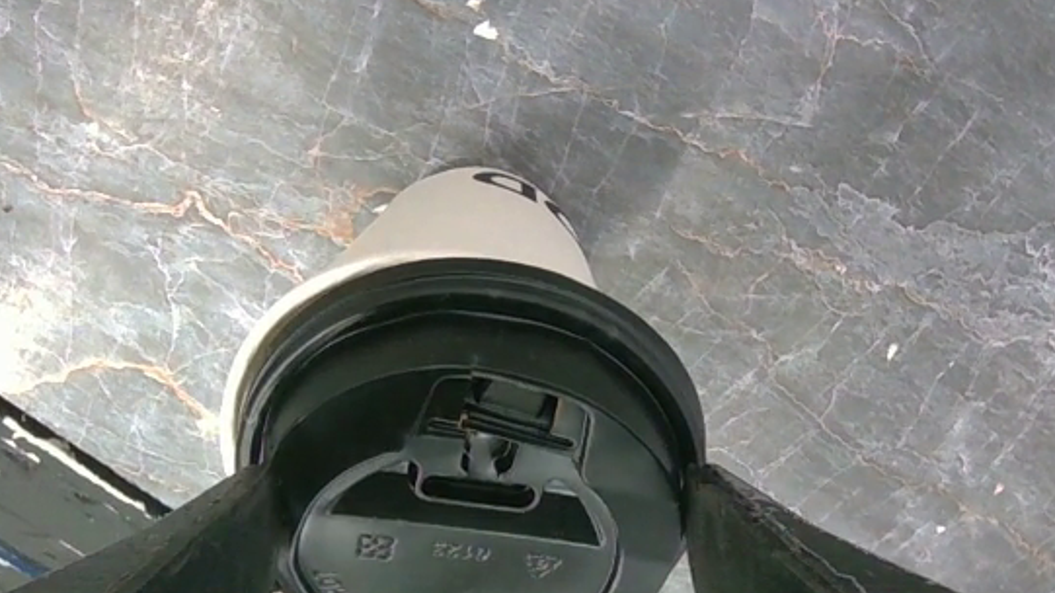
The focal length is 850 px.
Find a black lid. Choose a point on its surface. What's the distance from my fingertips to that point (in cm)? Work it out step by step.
Where the fingertips would meet: pixel (480, 482), depth ≈ 15.0 cm
Black lid: pixel (476, 504), depth ≈ 14.7 cm
Ahead = object depth − fingertip depth = 14.7 − 15.0 = -0.3 cm
Right of the fingertips ≈ -0.1 cm
Down from the fingertips ≈ 0.4 cm
Straight-line distance = √(ahead² + right² + down²) = √((-0.3)² + (-0.1)² + 0.4²) = 0.5 cm
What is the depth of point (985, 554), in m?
0.312
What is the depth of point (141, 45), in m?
0.239
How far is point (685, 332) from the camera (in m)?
0.274
